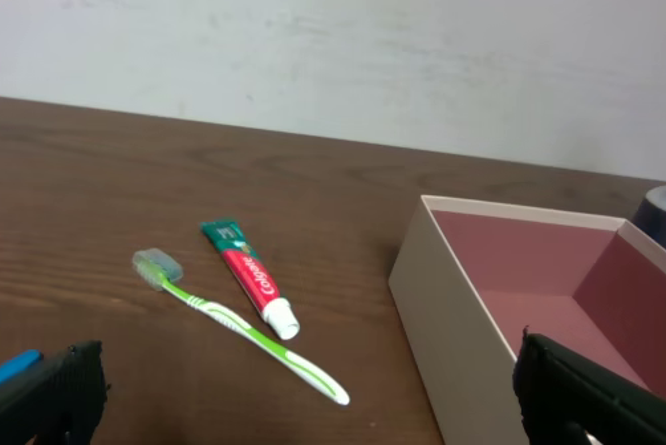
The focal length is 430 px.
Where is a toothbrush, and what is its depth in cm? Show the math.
Pixel: (158, 267)
Endpoints: (135, 252), (337, 403)
Size in pixels = sqrt((337 - 135)^2 + (403 - 252)^2) = 252 px
Physical size ≈ 18.8 cm
Distance from the camera = focal length * physical size / size in pixels = 430 * 18.8 / 252 = 32.1 cm
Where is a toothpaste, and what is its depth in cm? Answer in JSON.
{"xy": [223, 233], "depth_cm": 37.6}
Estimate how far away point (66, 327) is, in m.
0.28
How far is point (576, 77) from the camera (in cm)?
60.6
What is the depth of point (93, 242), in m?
0.35
